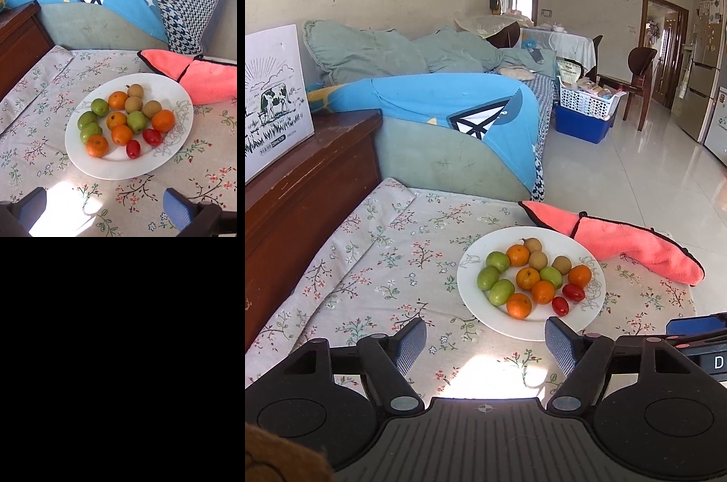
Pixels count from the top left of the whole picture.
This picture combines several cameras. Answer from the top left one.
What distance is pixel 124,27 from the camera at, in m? 0.456
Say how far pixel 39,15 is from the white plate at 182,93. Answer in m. 0.444
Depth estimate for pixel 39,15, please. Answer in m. 0.533
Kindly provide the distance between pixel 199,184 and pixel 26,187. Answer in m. 0.269
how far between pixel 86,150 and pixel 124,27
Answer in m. 0.284
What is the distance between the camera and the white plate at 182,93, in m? 0.332
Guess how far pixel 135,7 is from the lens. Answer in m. 0.402
